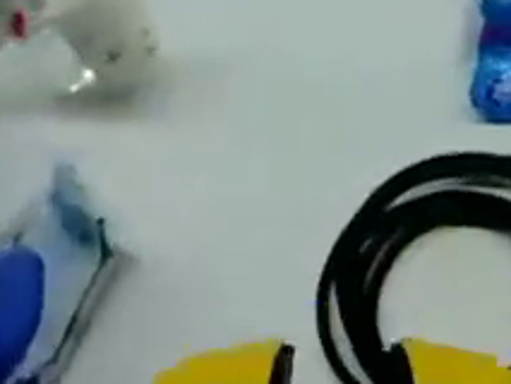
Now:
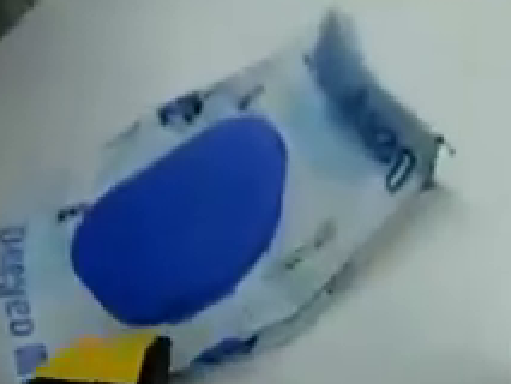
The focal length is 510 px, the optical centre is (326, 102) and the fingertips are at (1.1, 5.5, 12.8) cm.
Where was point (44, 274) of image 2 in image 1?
out of view
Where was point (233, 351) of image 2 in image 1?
out of view
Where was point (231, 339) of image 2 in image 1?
out of view
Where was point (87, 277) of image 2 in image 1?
out of view
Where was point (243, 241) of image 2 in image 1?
[24, 327]
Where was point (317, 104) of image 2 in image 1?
[55, 227]
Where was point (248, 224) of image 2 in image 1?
[25, 316]
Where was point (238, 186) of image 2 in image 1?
[17, 293]
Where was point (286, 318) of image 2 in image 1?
[48, 361]
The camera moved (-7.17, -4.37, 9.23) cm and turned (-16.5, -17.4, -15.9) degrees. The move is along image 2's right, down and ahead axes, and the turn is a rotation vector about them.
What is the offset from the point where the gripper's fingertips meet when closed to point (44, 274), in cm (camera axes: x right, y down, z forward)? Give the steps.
Same point in image 1: out of view, so can't triangulate
Estimated depth ≈ 20.5 cm
Right of the camera ≈ -13.4 cm
Down from the camera ≈ 8.2 cm
Offset = (right, down, depth) - fingertips = (-13.4, 8.2, 20.5) - (1.1, 5.5, 12.8) = (-14.5, 2.7, 7.7) cm
Between the fingers? no
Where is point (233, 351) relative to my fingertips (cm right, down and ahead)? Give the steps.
Same point in image 1: out of view, so can't triangulate
Estimated depth ≈ 15.9 cm
Right of the camera ≈ -3.2 cm
Down from the camera ≈ 8.6 cm
Offset = (right, down, depth) - fingertips = (-3.2, 8.6, 15.9) - (1.1, 5.5, 12.8) = (-4.3, 3.1, 3.1) cm
Between the fingers? no
